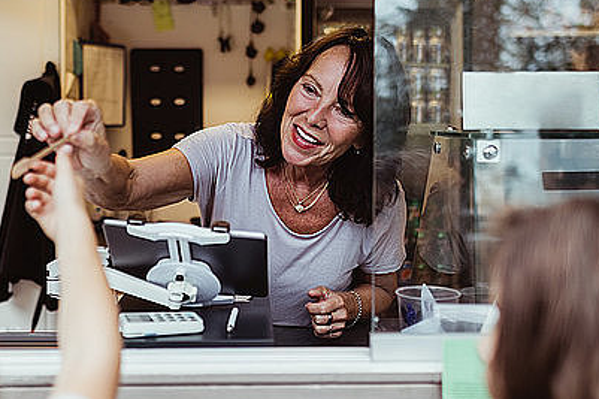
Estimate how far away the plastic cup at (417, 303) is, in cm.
132.7
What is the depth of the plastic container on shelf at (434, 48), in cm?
132.3
